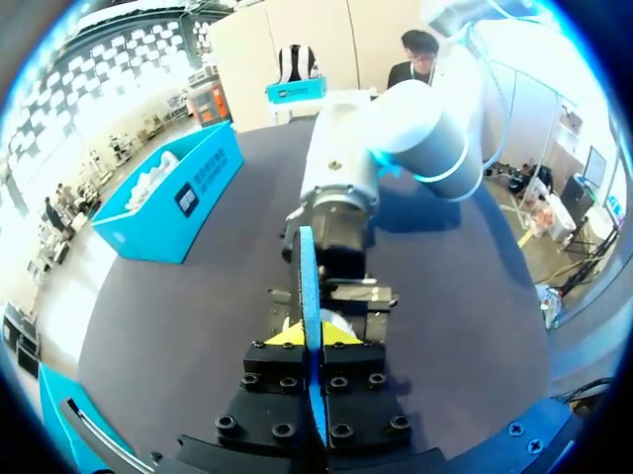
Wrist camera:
1. Camera-to-insole at (x=308, y=286) range? No need to be exact. Tell me briefly.
Depth: 0.11 m.
2. how far is it the spot at (x=473, y=252) to the insole at (x=308, y=286)
No need to be exact. Answer in a sentence.
They're about 0.31 m apart.
3. Is the spot at (x=473, y=252) less than 0.55 m out from the lens?
yes
4. Give the depth of the spot at (x=423, y=98) relative to the camera. No need to be exact. Answer in a sentence.
I'd estimate 0.16 m.
5. Please compare the spot at (x=238, y=309) and the spot at (x=138, y=187) and say which is nearer to the camera. Answer in a sentence.
The spot at (x=238, y=309) is nearer the lens.
6. Estimate depth: the spot at (x=226, y=119). No need to be exact. Tell me briefly.
Roughly 3.30 m from the viewpoint.
7. Find the distance between the spot at (x=423, y=98) and the spot at (x=226, y=119). No need to be exact. Tell me briefly.
Close to 4.25 m.
